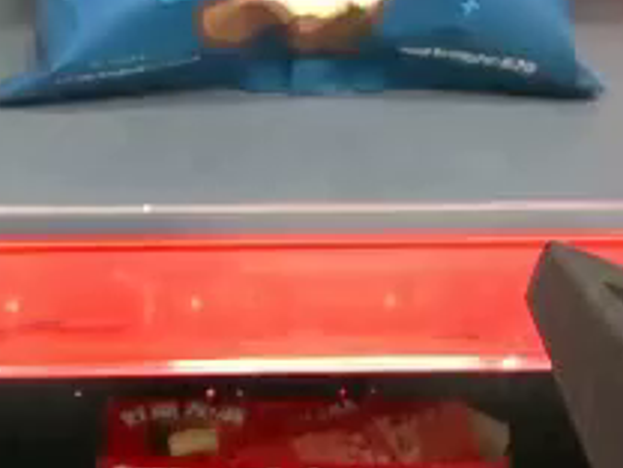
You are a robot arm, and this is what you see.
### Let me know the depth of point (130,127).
32.8 cm.

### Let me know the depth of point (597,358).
11.9 cm.

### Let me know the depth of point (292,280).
29.2 cm.

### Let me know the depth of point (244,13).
32.9 cm.

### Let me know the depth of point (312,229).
29.4 cm.

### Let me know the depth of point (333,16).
33.3 cm.

